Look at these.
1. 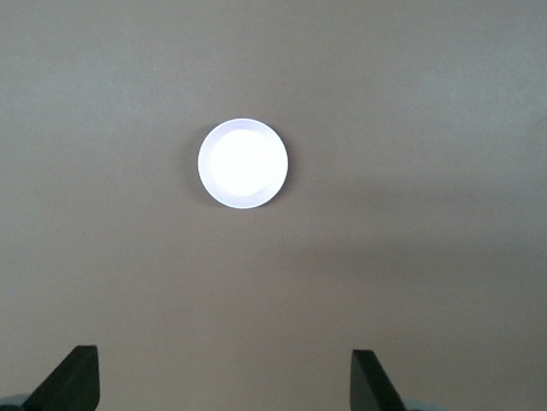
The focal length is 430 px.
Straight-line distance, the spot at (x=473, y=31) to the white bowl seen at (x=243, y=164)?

Straight line: 14.3 inches.

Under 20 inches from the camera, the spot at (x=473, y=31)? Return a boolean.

False

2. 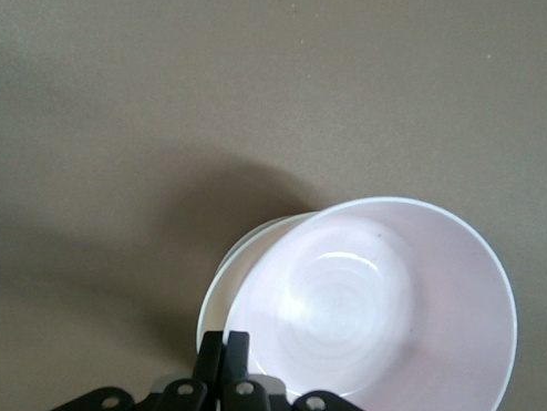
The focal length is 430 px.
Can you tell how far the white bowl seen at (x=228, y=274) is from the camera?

8.2 inches.

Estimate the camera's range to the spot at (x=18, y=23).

Roughly 7.3 inches.

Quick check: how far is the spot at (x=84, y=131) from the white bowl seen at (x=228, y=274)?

They're about 3.8 inches apart.

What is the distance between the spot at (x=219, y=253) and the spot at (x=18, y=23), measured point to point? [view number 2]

Around 5.6 inches.

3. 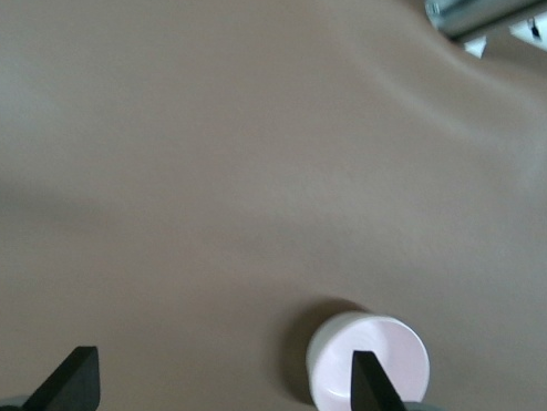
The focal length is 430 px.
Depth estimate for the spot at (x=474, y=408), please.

The depth is 19.2 inches.

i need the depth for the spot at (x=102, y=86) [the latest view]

14.3 inches, roughly.

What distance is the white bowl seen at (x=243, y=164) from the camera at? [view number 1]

Its depth is about 23.6 inches.

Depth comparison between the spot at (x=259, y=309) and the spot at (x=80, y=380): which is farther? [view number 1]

The spot at (x=259, y=309) is more distant.

